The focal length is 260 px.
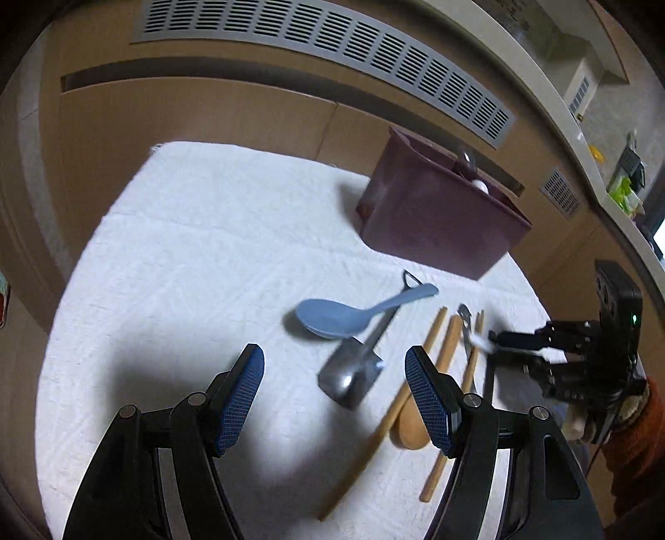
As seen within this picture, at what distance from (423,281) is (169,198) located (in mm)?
258

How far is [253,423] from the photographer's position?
0.115m

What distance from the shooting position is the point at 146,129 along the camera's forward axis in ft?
0.767

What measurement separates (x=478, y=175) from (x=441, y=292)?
154 mm

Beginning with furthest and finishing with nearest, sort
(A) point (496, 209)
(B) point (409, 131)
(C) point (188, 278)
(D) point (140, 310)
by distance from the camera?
(B) point (409, 131)
(A) point (496, 209)
(C) point (188, 278)
(D) point (140, 310)

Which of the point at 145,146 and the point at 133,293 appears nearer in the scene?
the point at 133,293

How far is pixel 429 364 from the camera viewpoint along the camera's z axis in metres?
0.095

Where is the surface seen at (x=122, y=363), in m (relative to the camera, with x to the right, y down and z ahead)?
(-0.118, 0.046, 0.101)

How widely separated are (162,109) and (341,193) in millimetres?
274

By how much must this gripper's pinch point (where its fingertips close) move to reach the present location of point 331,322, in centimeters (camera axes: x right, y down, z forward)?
(-0.1, -0.9, 2.7)

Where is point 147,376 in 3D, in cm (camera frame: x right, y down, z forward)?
(-10.1, 5.2, 10.5)

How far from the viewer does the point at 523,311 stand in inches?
11.95

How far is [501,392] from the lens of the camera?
0.626 ft

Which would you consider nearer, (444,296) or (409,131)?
(444,296)

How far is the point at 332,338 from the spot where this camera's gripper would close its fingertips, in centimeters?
2.2

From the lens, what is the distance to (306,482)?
0.337ft

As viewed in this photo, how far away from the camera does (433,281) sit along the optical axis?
0.838ft

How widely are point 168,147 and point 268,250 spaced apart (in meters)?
0.222

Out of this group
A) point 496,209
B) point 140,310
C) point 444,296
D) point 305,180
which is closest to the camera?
point 140,310

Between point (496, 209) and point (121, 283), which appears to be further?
point (496, 209)

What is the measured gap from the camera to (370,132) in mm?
317

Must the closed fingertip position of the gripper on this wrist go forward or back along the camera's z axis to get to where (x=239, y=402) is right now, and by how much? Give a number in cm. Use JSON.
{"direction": "back", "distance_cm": 4.9}

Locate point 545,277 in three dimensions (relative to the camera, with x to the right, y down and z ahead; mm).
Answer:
(759, -13, 680)

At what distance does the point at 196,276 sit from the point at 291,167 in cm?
20.5

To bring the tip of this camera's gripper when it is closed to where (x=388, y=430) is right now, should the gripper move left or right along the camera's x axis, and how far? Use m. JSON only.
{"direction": "right", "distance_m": 0.035}

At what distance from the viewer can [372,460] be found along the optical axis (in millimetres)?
122

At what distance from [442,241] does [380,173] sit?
91 mm
